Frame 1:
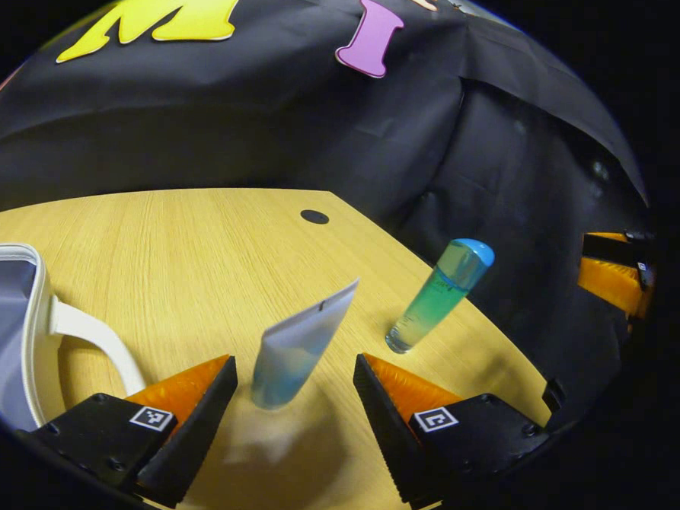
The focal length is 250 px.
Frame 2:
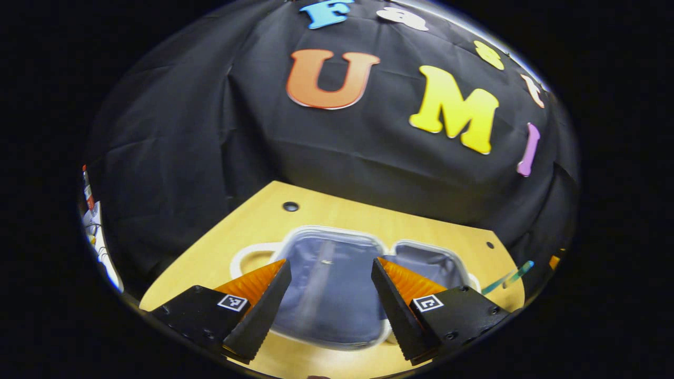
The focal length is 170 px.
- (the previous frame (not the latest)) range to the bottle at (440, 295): 18.8 centimetres
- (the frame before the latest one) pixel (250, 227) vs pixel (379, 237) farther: Pixel (379, 237)
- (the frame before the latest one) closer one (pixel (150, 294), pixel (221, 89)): Pixel (150, 294)
